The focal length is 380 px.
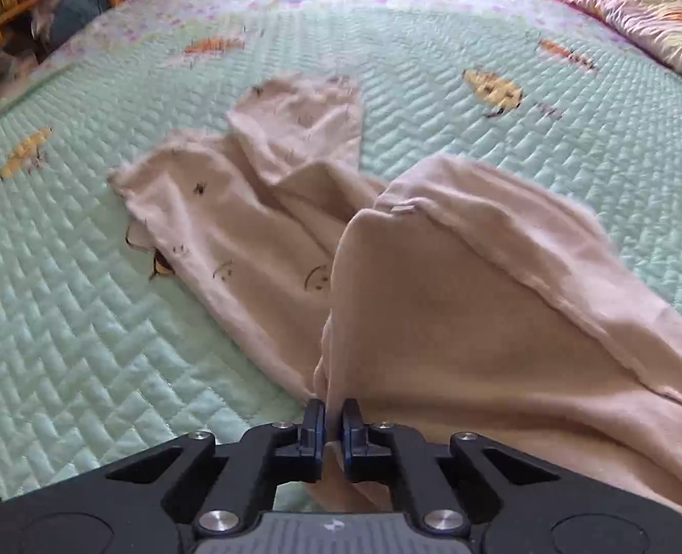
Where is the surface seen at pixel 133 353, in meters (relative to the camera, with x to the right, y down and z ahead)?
(-0.124, 0.043, 0.202)

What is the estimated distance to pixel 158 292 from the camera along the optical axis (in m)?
0.23

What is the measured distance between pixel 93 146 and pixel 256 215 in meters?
0.28

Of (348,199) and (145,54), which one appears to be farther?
(145,54)

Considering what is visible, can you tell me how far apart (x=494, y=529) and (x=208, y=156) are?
30.7cm

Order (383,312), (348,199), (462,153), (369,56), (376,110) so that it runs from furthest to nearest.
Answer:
(369,56) → (376,110) → (462,153) → (348,199) → (383,312)

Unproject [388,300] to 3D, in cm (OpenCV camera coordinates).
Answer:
(1.9, 0.9, 15.0)

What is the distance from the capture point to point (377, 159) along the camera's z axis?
0.977ft

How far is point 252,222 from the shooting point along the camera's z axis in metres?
0.25

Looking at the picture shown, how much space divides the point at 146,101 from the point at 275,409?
0.43 meters

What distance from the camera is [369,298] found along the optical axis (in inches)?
5.91

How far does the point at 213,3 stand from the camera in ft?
2.59

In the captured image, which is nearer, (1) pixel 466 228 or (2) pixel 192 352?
(1) pixel 466 228

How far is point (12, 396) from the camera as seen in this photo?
18.6cm

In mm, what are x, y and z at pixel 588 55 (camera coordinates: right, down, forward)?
(470, -441, 530)

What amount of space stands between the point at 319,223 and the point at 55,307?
206 mm

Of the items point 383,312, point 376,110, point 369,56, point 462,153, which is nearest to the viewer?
point 383,312

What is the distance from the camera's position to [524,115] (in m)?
0.35

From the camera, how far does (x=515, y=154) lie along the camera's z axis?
0.30 metres

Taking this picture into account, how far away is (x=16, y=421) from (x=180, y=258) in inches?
6.54

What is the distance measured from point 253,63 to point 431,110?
25.5cm

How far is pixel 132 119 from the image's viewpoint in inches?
15.13

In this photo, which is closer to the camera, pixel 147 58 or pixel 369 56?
pixel 369 56
